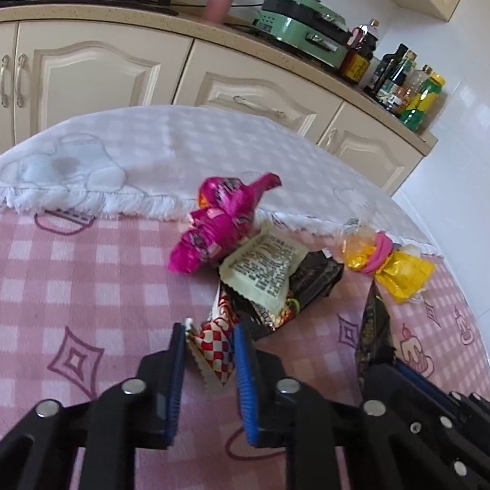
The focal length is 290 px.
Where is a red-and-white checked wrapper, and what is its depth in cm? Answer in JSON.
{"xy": [216, 352], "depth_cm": 11.7}
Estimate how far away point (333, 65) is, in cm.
63.2
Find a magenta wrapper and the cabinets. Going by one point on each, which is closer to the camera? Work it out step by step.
Magenta wrapper: at (219, 224), depth ≈ 14.1 cm
Cabinets: at (30, 81), depth ≈ 47.5 cm
Comparison: 14.1 < 47.5
Closer: magenta wrapper
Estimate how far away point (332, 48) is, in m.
0.569
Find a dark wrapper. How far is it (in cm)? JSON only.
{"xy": [314, 282], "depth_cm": 15.7}
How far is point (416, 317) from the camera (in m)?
0.208
